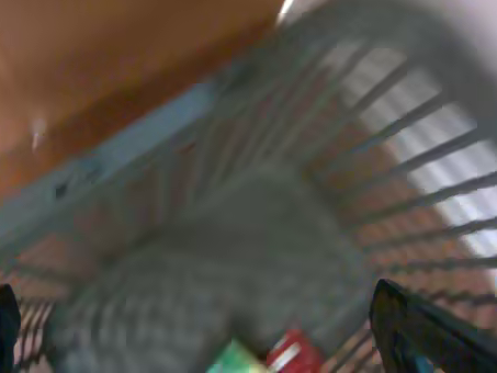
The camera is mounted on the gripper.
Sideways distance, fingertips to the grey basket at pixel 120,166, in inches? left: 1.6
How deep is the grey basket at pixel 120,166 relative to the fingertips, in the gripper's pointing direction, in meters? 0.102
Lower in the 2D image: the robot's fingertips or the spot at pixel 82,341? the spot at pixel 82,341
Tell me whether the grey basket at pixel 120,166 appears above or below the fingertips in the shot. above
